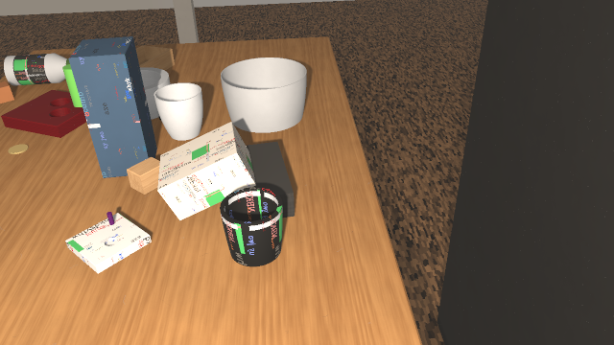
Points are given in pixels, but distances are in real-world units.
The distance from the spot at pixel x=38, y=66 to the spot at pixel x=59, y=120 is 19.5 cm.
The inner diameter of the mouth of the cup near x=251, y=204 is 5.2 cm.
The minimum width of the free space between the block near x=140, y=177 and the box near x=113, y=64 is 0.5 cm.
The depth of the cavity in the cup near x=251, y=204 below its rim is 5.1 cm.
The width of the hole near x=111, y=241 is 1.3 cm.
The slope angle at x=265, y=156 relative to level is 0°.
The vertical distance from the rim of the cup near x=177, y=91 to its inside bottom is 6.2 cm.
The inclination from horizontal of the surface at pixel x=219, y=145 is 21°.
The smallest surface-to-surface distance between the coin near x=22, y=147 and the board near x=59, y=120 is 3.3 cm.
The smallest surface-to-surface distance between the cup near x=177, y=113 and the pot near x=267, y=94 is 3.1 cm.
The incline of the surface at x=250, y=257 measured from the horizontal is 84°.
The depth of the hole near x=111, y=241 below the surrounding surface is 0.4 cm.
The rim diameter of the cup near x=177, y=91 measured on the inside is 5.9 cm.
